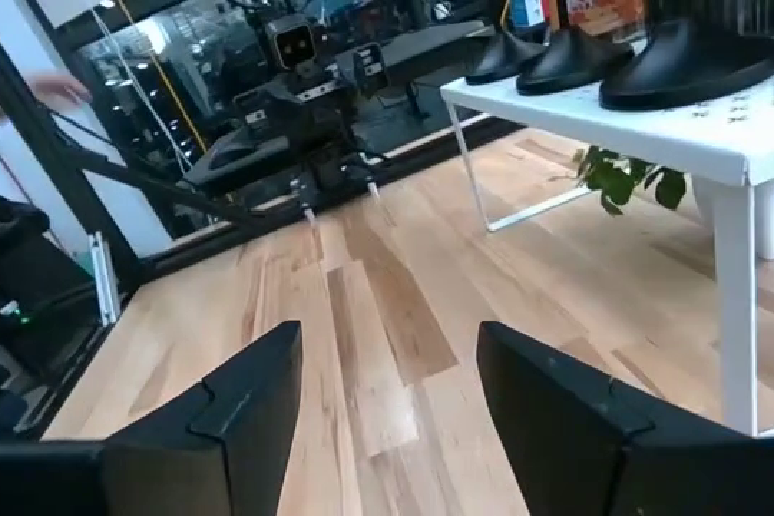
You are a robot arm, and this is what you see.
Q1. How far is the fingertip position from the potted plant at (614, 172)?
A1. 0.324m

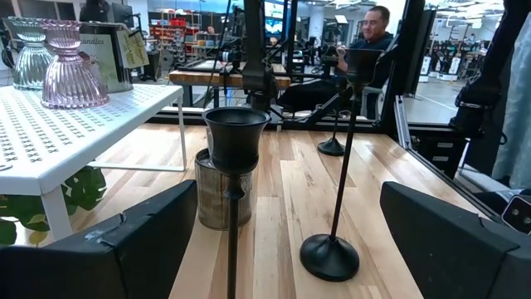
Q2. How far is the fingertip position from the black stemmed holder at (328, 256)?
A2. 0.224m

